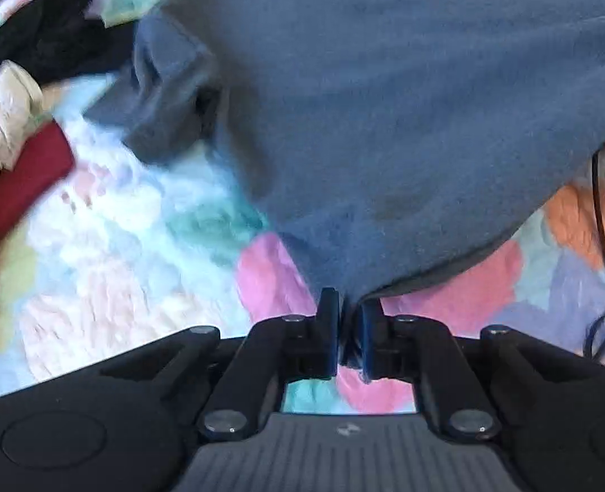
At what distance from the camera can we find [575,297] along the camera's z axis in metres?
0.206

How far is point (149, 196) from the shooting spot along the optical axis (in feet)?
0.895

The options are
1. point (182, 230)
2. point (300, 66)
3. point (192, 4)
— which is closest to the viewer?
point (182, 230)

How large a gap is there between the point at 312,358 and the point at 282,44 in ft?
0.940

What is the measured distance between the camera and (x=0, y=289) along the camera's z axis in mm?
257

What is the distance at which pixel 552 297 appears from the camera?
0.208 meters

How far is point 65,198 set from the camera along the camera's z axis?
28.4 cm

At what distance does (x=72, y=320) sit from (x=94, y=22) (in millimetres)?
302

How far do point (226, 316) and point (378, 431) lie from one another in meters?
0.180

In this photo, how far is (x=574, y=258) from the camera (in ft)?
0.704

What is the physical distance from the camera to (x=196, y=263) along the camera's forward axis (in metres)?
0.249

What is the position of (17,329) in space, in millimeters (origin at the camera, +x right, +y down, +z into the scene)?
(-201, 63, 242)

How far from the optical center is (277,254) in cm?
24.4

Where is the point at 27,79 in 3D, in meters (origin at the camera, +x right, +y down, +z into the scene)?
(-0.269, -0.149, 0.318)

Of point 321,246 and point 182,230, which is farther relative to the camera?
point 182,230

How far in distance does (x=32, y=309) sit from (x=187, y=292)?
0.122m

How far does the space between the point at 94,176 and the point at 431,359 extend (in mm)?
289

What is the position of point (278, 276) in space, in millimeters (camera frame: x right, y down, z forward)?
(-14, 17, 239)

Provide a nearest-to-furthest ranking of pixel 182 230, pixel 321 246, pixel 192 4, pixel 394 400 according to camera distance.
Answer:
pixel 394 400 < pixel 321 246 < pixel 182 230 < pixel 192 4

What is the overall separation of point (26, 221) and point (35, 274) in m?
0.050

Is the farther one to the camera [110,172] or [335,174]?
[110,172]

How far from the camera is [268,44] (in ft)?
1.038

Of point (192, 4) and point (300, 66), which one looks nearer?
point (300, 66)
